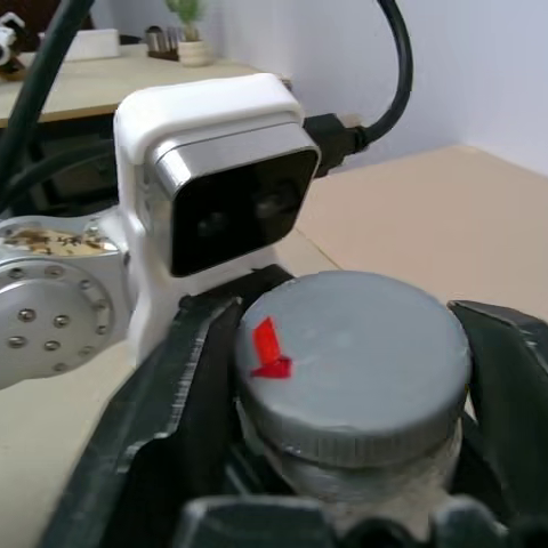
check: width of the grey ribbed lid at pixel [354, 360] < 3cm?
no
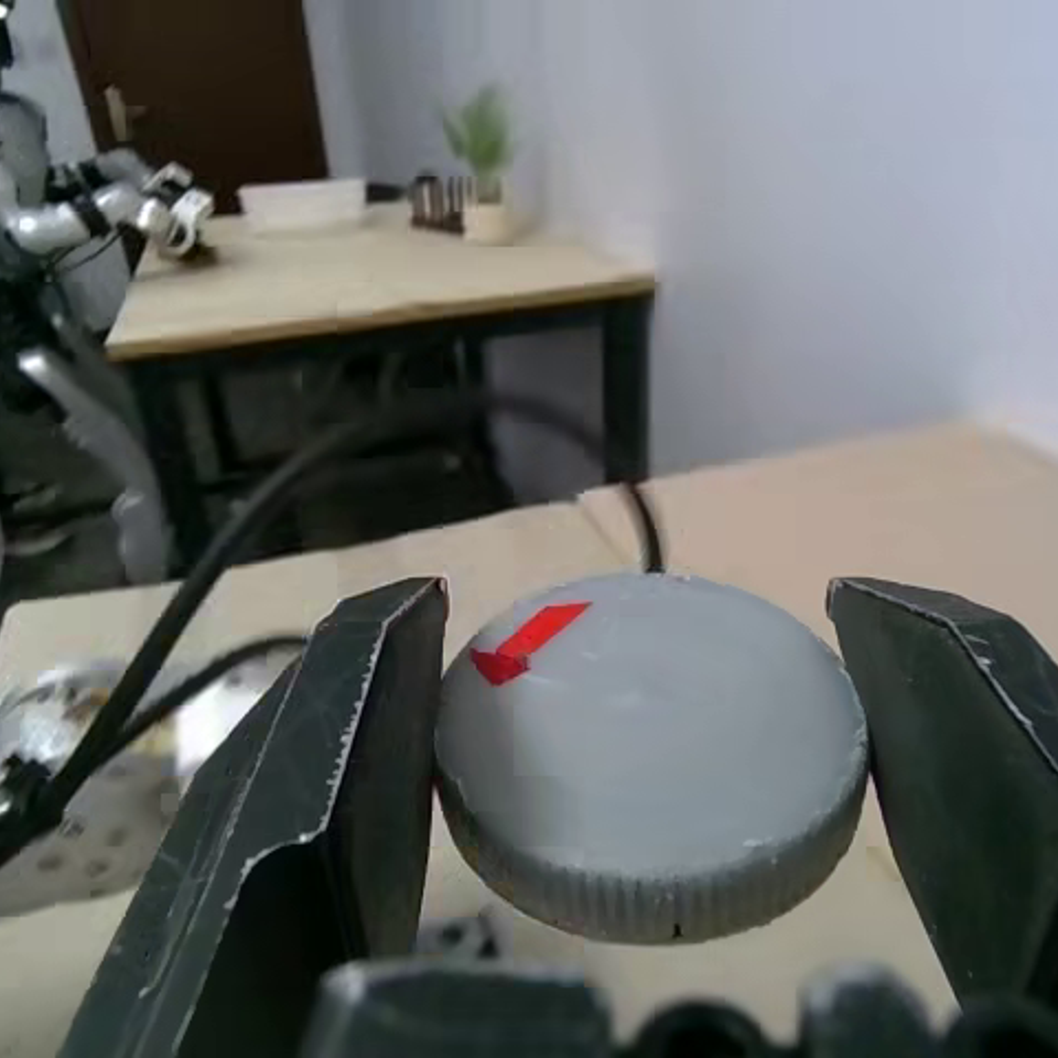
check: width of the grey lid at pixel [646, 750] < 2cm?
no
